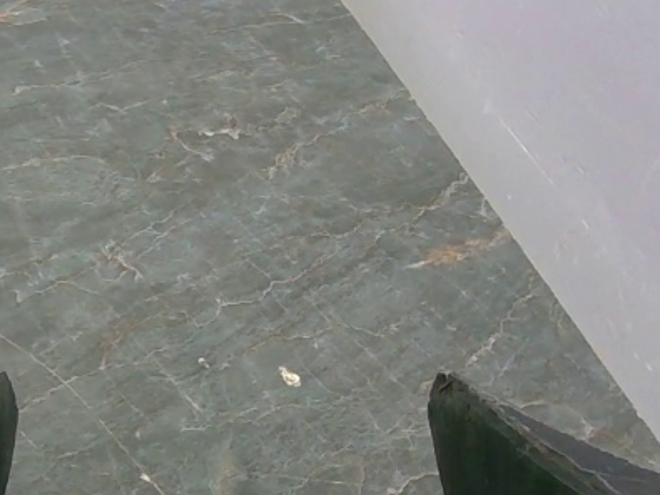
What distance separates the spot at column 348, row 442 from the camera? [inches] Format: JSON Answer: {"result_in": 10.5}
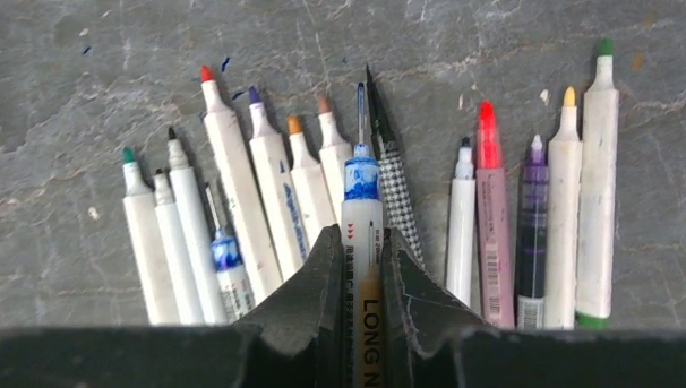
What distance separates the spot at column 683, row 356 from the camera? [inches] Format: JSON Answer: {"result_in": 1.3}
